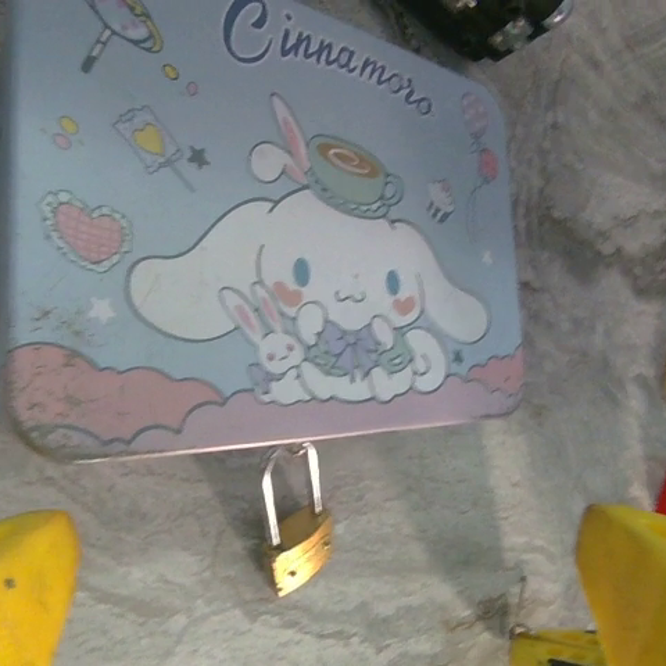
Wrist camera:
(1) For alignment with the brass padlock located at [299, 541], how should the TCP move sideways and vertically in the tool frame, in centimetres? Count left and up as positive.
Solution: (0.9, -8.5)
